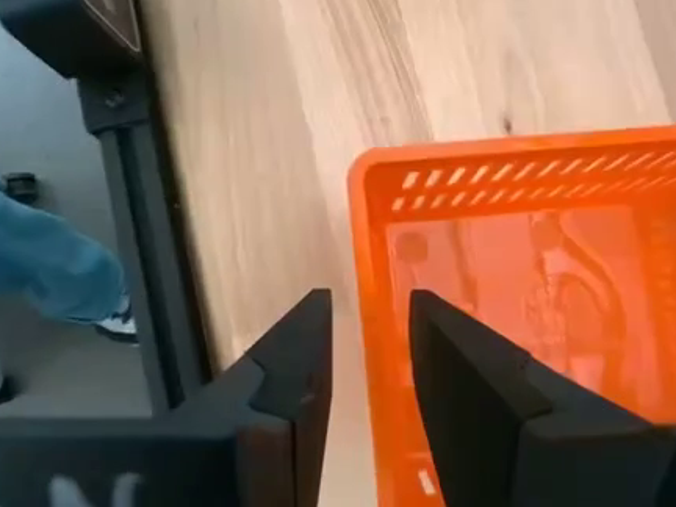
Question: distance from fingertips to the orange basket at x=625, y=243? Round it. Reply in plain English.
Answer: Distance from the fingertips to the orange basket at x=625, y=243: 0.13 metres.

